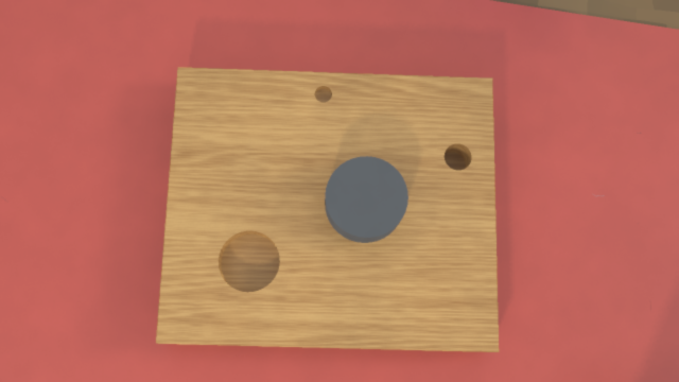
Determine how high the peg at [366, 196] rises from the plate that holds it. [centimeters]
approximately 1.9 cm
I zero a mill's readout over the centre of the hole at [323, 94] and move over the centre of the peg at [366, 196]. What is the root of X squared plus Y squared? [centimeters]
approximately 7.0 cm
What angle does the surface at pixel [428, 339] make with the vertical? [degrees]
approximately 90 degrees
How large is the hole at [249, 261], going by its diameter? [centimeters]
approximately 3.4 cm
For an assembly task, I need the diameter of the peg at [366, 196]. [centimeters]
approximately 4.5 cm
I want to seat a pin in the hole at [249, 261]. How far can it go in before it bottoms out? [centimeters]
approximately 1.2 cm
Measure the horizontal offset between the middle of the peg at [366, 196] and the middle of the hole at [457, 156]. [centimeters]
approximately 6.1 cm
